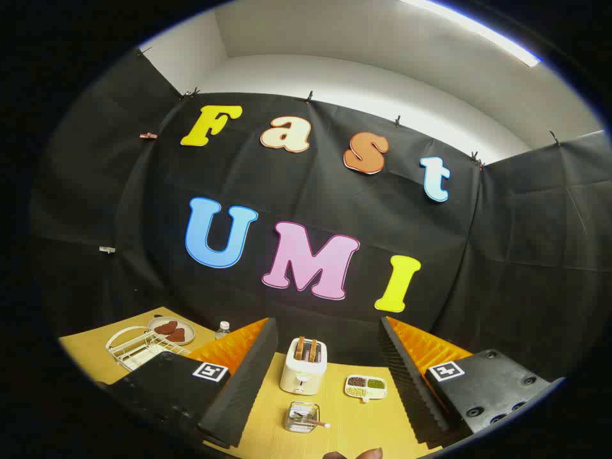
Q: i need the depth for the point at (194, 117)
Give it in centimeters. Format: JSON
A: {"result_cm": 89.0}
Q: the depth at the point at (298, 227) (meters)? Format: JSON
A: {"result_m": 0.806}
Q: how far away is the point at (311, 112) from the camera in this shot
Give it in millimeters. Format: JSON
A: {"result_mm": 890}
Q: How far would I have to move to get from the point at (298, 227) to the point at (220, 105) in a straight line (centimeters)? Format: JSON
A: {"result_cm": 92.9}
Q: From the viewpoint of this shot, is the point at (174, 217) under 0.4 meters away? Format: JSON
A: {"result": false}
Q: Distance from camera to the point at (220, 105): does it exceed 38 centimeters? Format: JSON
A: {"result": true}
